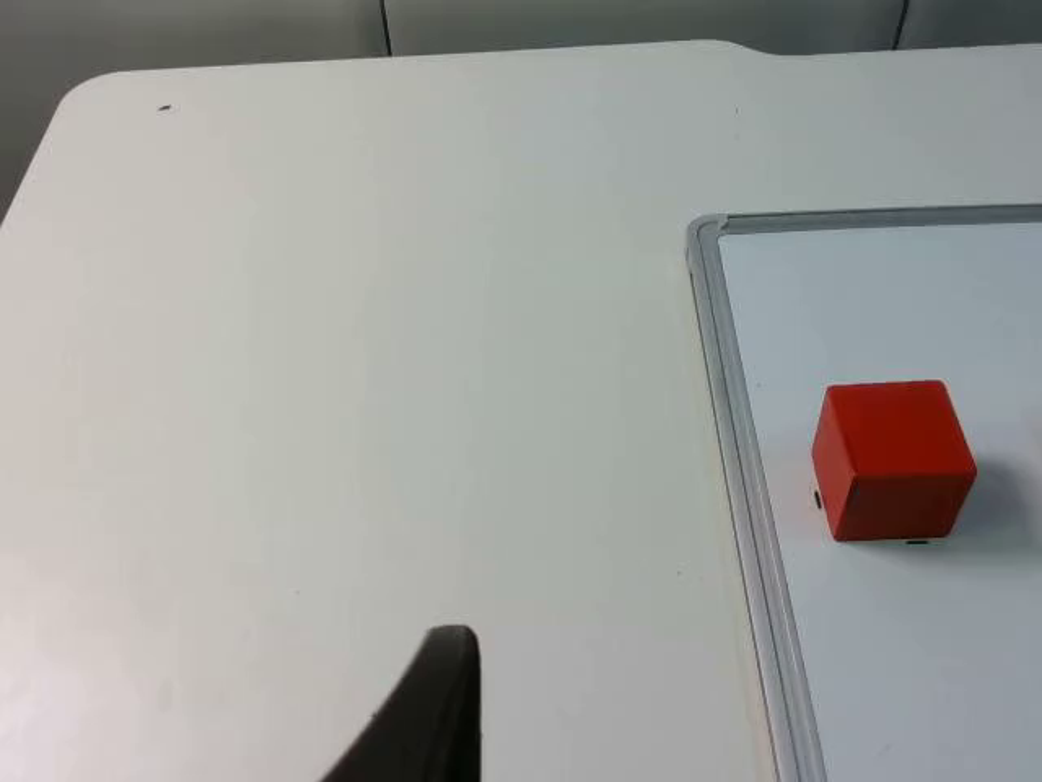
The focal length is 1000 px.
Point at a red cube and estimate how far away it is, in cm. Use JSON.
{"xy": [894, 461], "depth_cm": 40.7}
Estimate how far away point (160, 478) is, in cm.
49.0
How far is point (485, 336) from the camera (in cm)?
54.9
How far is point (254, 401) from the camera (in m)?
0.521
